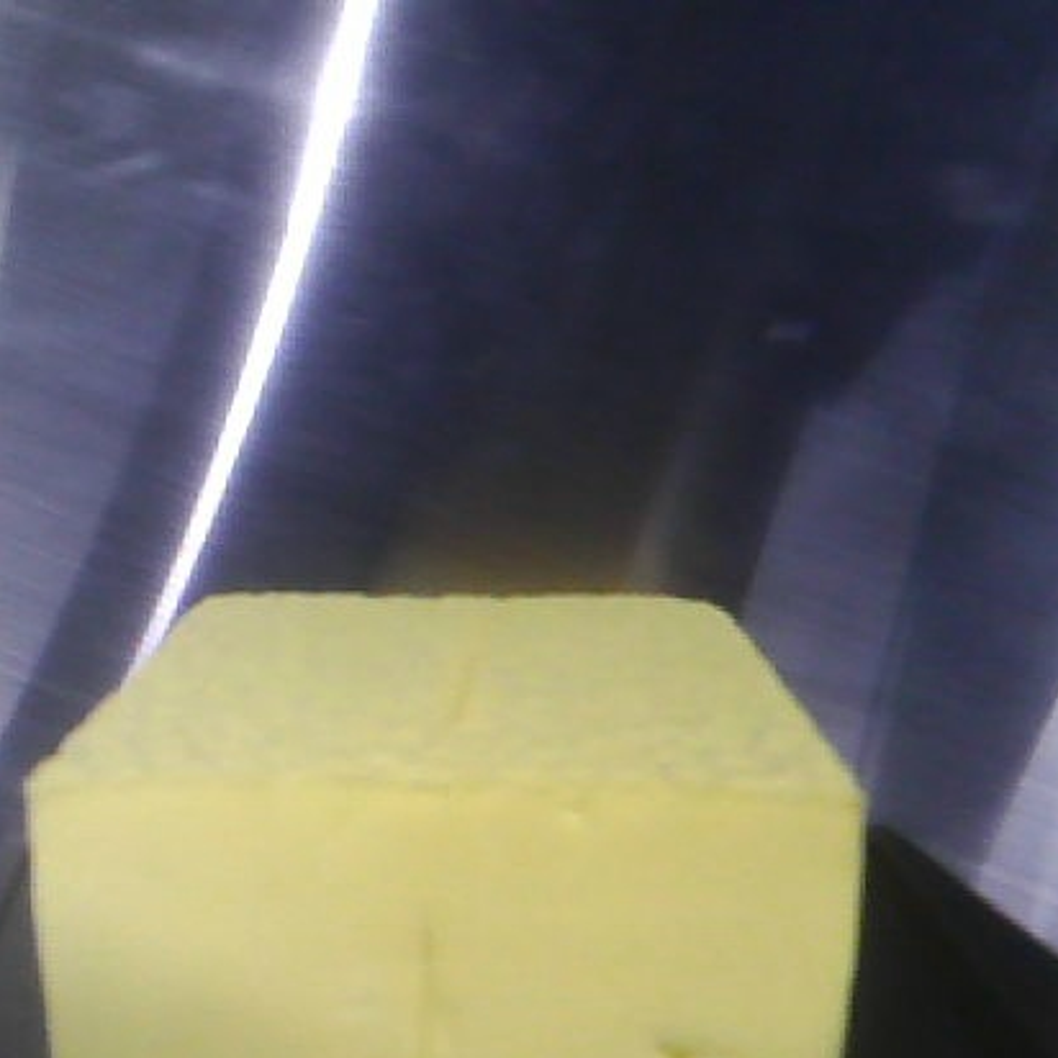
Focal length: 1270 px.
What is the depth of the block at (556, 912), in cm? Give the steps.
Real size ≈ 4.9 cm
Opposite edges: (32, 912), (861, 912)
Size in the image = 861 − 32 = 829 px
Distance = focal length × real size / size in the image = 1270 × 4.9 / 829 = 7.5 cm
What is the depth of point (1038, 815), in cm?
17.6
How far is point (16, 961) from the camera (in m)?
0.09
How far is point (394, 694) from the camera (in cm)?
8.5
